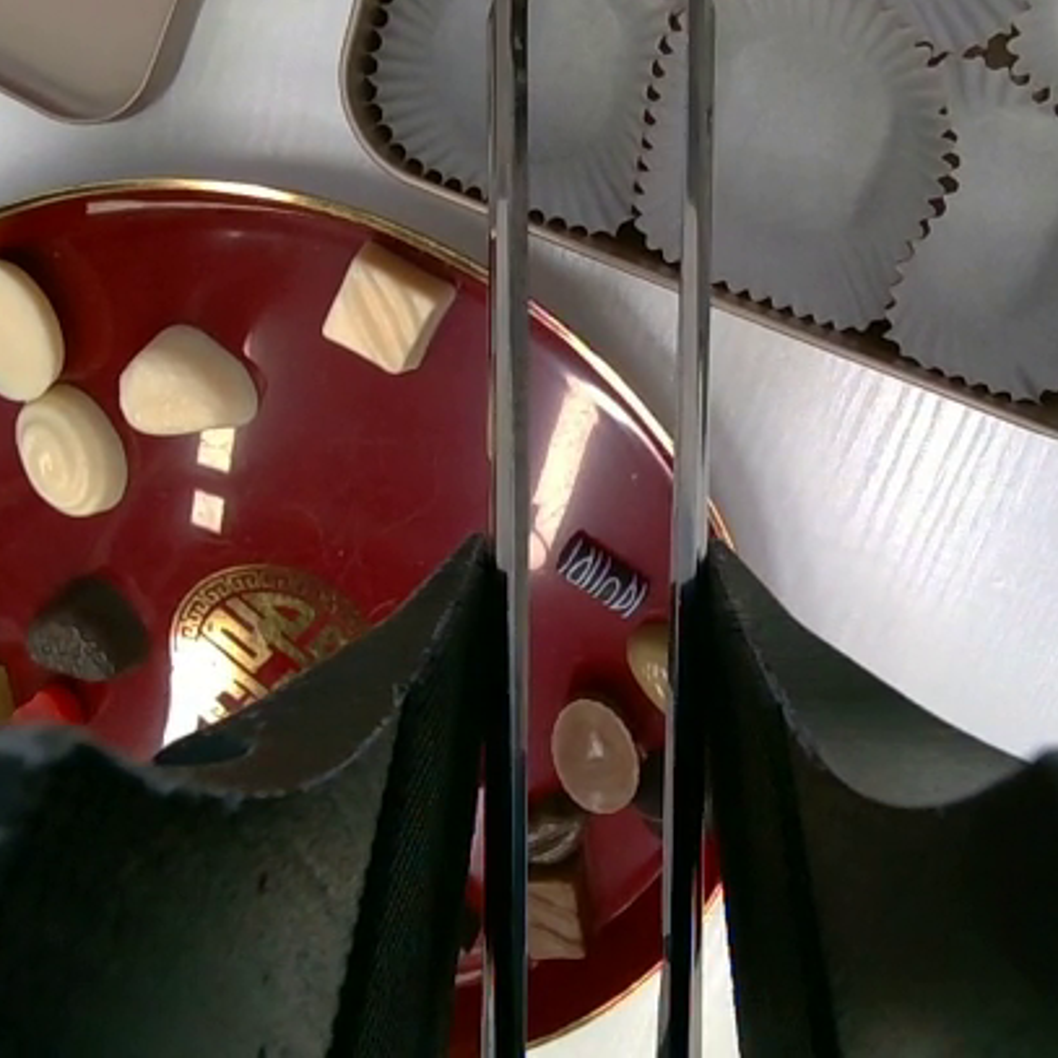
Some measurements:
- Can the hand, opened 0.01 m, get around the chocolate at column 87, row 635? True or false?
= False.
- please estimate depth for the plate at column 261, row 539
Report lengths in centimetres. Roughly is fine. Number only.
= 30
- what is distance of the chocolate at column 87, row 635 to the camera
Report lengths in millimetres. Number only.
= 302
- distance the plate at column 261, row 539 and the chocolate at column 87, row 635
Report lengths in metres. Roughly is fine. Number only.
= 0.06
